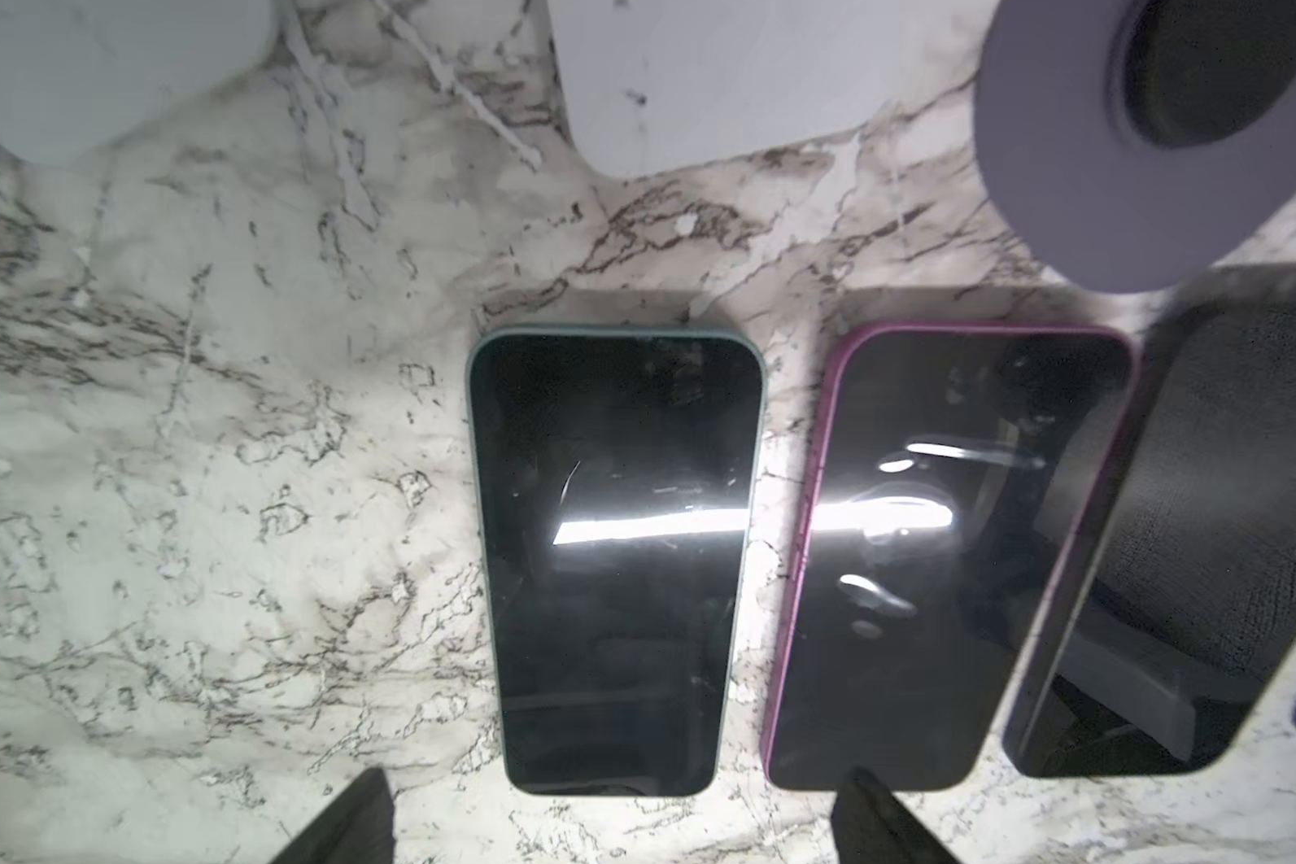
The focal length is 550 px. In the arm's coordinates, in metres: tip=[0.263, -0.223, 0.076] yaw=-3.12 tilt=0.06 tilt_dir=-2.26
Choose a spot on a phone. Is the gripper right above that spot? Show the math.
Phone: at (616, 421)
Spot straight below the gripper: (595, 583)
Error right in the picture ≈ 0.006 m
Error up in the picture ≈ 0.044 m
Picture right, in the arm's axes = (cos(yaw), sin(yaw)) = (cos(-3.12), sin(-3.12)) = (-1.000, -0.022)
Picture up, in the arm's axes = (-sin(yaw), cos(yaw)) = (0.022, -1.000)
Move = error right × picture right + error up × picture up = 0.006 × (-1.000, -0.022) + 0.044 × (0.022, -1.000) = (-0.005, -0.044) m
Target = tip + move = (0.263, -0.223) + (-0.005, -0.044) = (0.258, -0.267) m
Length of the move = √((-0.005)² + (-0.044)²) = 0.044 m
Lined up (within 0.02 m)? 0.044 ≥ 0.02, so no
